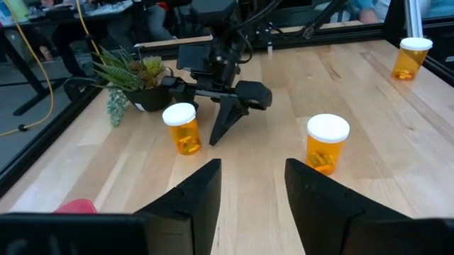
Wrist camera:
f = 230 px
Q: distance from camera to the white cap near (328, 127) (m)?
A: 0.256
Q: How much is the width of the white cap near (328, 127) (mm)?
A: 44
